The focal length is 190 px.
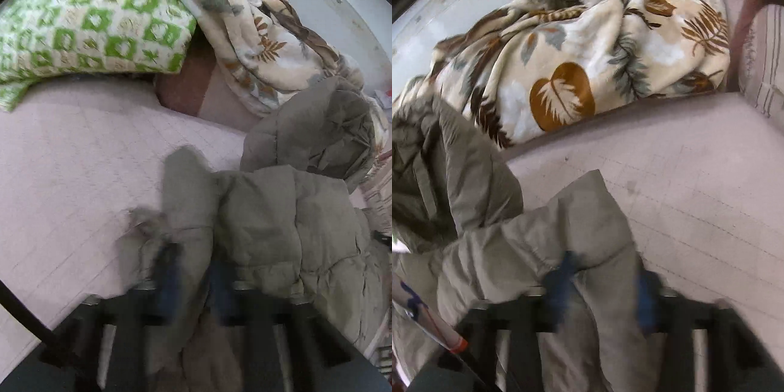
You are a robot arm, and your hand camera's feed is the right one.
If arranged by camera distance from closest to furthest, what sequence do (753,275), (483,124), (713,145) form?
(753,275) → (713,145) → (483,124)

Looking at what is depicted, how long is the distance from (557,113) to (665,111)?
197mm

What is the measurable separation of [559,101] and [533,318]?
0.960ft

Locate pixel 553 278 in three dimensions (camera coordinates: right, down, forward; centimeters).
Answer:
(-2.0, 4.5, 9.4)

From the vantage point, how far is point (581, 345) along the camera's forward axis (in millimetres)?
105

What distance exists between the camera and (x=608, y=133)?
30.7cm

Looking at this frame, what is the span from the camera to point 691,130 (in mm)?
261

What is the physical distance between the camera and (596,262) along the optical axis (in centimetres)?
13.5

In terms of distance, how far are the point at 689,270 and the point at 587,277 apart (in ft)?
0.369

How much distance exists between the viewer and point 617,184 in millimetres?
246

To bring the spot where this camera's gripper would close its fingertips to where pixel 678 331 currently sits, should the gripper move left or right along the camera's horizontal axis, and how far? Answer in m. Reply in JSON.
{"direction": "right", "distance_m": 0.024}

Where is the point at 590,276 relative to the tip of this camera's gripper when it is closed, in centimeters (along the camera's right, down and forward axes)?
(-0.8, 1.6, 0.6)

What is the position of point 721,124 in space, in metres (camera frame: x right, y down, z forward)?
(0.236, -0.135, 0.252)

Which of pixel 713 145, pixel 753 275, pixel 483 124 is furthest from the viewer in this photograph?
pixel 483 124

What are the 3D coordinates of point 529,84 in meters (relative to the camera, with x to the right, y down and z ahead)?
(-0.102, -0.190, 0.264)

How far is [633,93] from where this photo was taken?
0.258 meters

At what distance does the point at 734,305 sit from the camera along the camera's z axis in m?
0.122

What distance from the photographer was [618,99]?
0.265 m

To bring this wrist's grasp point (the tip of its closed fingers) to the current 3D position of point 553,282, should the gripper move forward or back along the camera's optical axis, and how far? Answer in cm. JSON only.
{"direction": "back", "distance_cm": 3.6}

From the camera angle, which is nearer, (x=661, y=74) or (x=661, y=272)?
(x=661, y=272)

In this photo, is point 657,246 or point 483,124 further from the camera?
point 483,124

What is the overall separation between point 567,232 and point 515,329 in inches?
3.84

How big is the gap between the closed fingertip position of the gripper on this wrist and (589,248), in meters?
0.016

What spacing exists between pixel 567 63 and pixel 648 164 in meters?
0.207

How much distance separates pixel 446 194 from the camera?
0.195m

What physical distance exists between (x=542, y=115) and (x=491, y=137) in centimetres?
11.9
